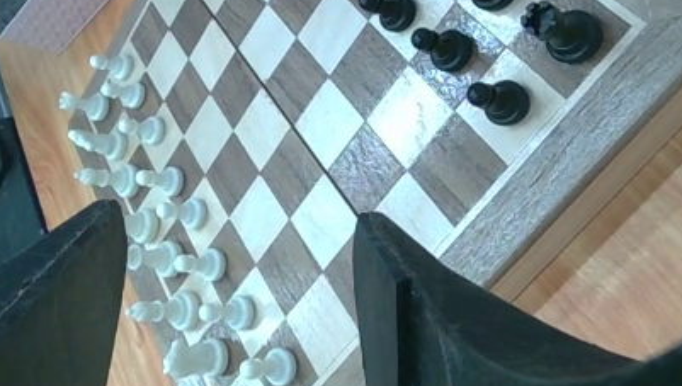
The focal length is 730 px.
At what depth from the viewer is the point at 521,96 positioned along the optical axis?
10.00 inches

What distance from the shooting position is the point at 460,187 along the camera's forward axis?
270mm

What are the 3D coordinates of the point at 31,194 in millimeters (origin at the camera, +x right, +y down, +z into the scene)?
(-246, 2, 559)

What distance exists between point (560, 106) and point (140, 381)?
30.1 centimetres

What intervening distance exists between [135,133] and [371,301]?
321mm

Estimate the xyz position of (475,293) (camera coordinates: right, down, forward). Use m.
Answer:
(0.017, 0.013, 0.098)

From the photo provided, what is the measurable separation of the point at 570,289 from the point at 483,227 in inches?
1.46

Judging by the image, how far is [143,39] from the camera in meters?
0.425

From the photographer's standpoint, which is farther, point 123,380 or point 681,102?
point 123,380

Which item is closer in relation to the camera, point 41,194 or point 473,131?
point 473,131

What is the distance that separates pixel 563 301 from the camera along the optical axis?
267 mm

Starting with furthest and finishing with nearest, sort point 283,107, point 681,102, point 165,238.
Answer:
point 165,238
point 283,107
point 681,102

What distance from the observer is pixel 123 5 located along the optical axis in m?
0.492

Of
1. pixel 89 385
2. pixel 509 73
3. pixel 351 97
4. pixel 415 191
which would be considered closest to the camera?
pixel 89 385

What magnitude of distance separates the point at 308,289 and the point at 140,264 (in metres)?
0.097

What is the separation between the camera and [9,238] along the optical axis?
57.1cm

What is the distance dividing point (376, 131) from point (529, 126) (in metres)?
0.066

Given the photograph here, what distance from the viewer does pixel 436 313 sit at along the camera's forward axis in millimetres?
90

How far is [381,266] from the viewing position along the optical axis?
108mm

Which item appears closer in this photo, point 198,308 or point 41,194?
point 198,308

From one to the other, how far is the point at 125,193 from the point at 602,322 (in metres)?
0.263

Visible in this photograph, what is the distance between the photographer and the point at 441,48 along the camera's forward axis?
0.271 meters

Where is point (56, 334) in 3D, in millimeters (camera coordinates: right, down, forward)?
(-38, 19, 96)
